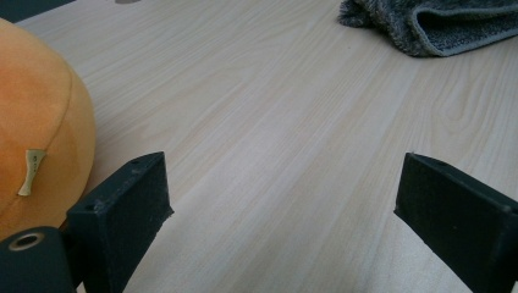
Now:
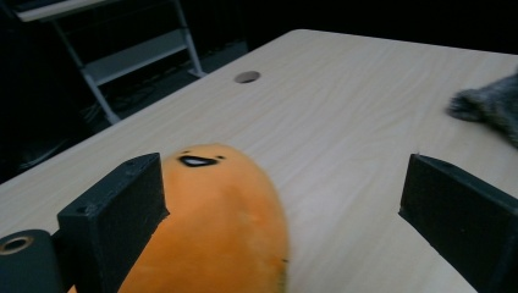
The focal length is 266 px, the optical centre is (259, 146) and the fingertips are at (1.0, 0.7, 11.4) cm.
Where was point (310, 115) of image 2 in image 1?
[192, 30]
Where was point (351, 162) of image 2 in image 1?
[224, 72]
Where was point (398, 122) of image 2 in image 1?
[286, 32]
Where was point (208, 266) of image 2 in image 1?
out of view
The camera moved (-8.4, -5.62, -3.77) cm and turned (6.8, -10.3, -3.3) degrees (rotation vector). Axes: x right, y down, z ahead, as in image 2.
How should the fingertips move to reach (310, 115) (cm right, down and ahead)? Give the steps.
In image 1: (192, 30)
Lens distortion: small
With the camera's turn undone = (192, 30) rotated by (-6.8, 10.3, 3.3) degrees = (248, 66)
Shift in x = 248 - 310 = -62 px
Pixels from centre = 248 - 259 = -11 px
Depth = (focal length * move right - pixels from centre * move ahead) / shift = (266 * (-8.4) - (-11) * (-3.77)) / (-62) = (-2234.4 - 41.47) / (-62) = -2275.87 / (-62) = 36.7 cm
Right of the camera = (x - centre x) * depth / focal length = (310 - 259) * 36.7 / 266 = 7.0 cm
Down from the camera = (y - centre y) * depth / focal length = (115 - 146) * 36.7 / 266 = -4.3 cm
From the fingertips = (right, down, depth) - fingertips = (7.0, -4.3, 36.7) - (1.0, 0.7, 11.4) = (6.0, -5.0, 25.3) cm
Is that point where the fingertips would close? no
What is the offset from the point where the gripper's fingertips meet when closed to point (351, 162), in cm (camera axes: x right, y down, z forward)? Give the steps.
In image 1: (224, 72)
Lens distortion: small
With the camera's turn undone = (224, 72) rotated by (-6.8, 10.3, 3.3) degrees = (276, 105)
Shift in x = 276 - 351 = -75 px
Pixels from centre = 276 - 259 = 17 px
Depth = (focal length * move right - pixels from centre * move ahead) / shift = (266 * (-8.4) - 17 * (-3.77)) / (-75) = (-2234.4 - (-64.09)) / (-75) = -2170.31 / (-75) = 28.9 cm
Right of the camera = (x - centre x) * depth / focal length = (351 - 259) * 28.9 / 266 = 10.0 cm
Down from the camera = (y - centre y) * depth / focal length = (162 - 146) * 28.9 / 266 = 1.7 cm
From the fingertips = (right, down, depth) - fingertips = (10.0, 1.7, 28.9) - (1.0, 0.7, 11.4) = (9.0, 1.0, 17.5) cm
Is that point where the fingertips would close? no
